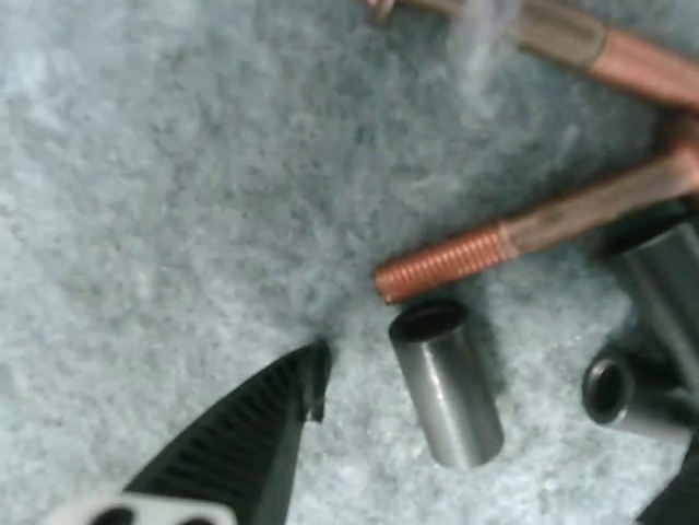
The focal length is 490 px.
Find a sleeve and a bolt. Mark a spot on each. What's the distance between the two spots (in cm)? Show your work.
Sleeve: pixel (445, 383), depth: about 11.1 cm
Bolt: pixel (523, 240), depth: about 10.5 cm
Gap in the image plane: about 3.5 cm
Depth gap = 11.1 - 10.5 = 0.6 cm
Total distance = sqrt(gap in the image plane^2 + depth gap^2) = sqrt(3.5^2 + 0.6^2) = 3.6 cm
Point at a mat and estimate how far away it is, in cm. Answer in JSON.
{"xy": [164, 164], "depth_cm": 10.8}
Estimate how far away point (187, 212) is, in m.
0.112
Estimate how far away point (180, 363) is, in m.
0.126
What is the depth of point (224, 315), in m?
0.122
